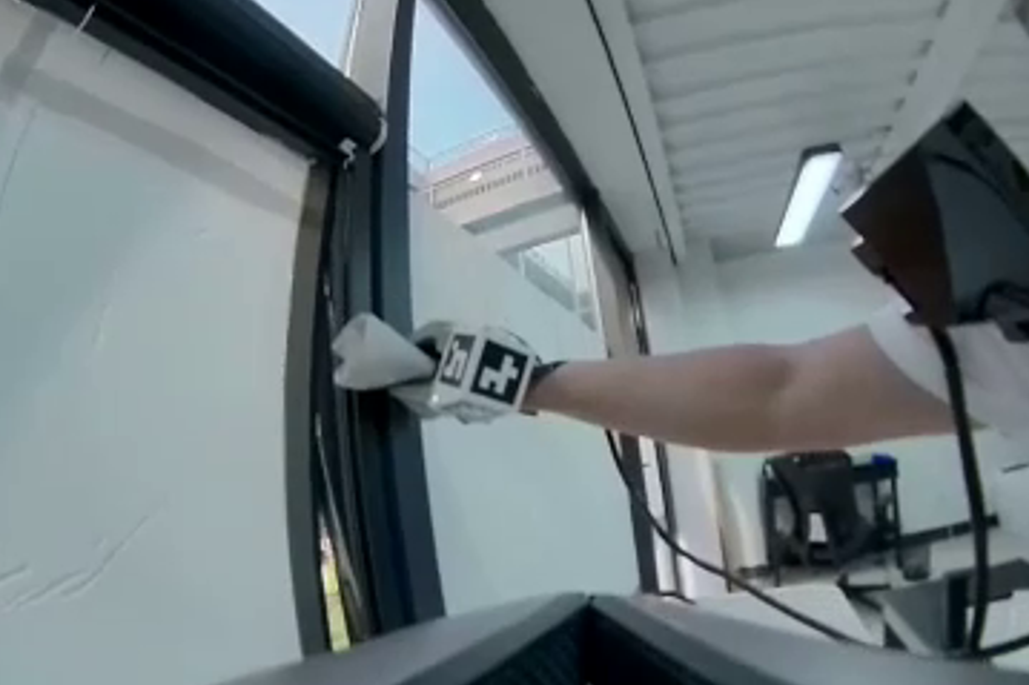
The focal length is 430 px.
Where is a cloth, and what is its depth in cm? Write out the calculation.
Pixel: (382, 356)
Edge pixels: (333, 352), (422, 352)
Apparent size = 422 − 333 = 89 px
Physical size ≈ 8.7 cm
Distance from the camera = focal length × physical size / apparent size = 430 × 8.7 / 89 = 42.0 cm
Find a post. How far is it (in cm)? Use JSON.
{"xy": [388, 514], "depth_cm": 40.5}
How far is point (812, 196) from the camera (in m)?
1.762
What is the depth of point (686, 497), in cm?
199.3
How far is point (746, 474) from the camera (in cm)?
212.4
